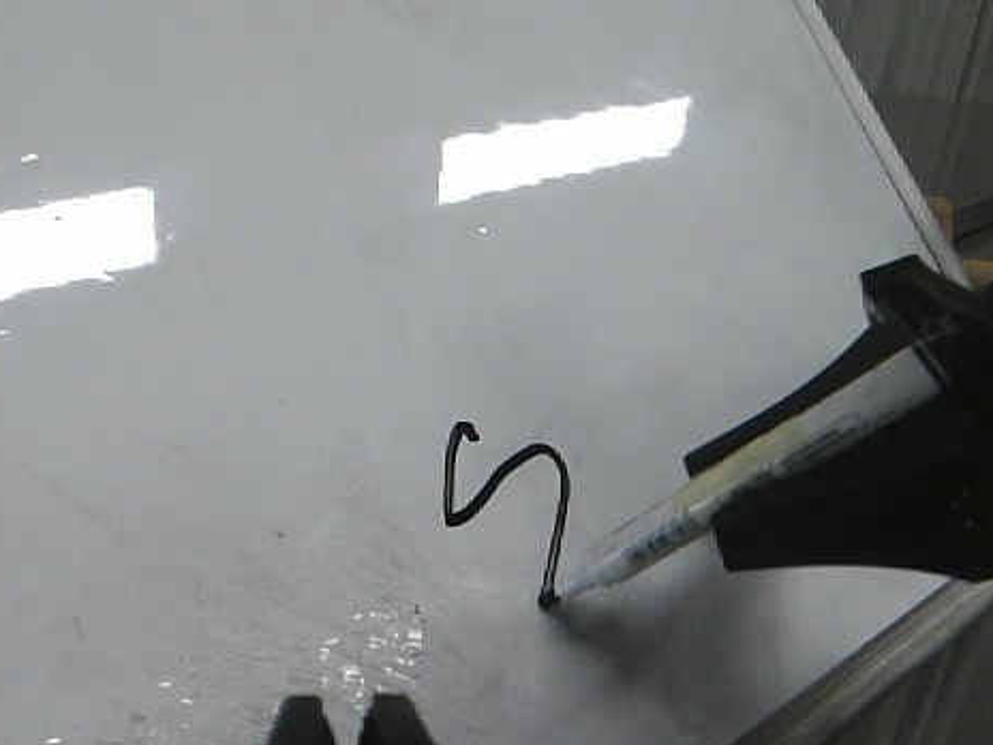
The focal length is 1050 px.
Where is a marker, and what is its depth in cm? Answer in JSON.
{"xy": [899, 384], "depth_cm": 29.2}
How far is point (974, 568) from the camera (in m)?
0.297
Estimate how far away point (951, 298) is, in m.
0.307
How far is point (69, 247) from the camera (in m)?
0.295
